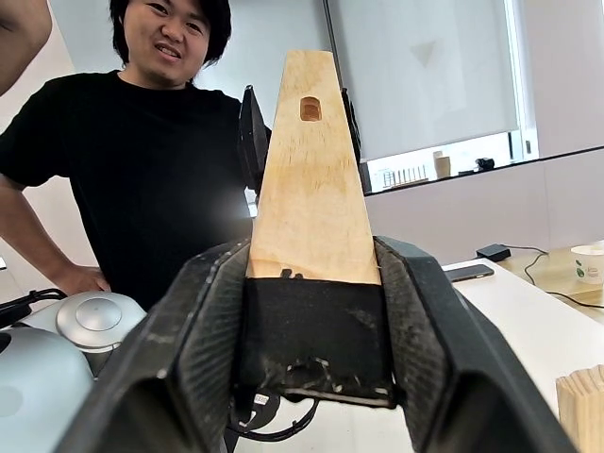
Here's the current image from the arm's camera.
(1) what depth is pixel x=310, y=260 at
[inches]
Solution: 3.4 in
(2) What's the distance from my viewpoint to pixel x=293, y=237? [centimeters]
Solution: 9.2 cm
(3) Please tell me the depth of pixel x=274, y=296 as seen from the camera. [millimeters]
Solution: 79 mm
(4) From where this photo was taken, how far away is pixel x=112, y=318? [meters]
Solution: 0.299 m
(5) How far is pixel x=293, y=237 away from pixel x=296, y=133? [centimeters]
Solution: 5.0 cm
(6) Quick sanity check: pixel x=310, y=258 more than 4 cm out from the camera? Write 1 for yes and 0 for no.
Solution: 1
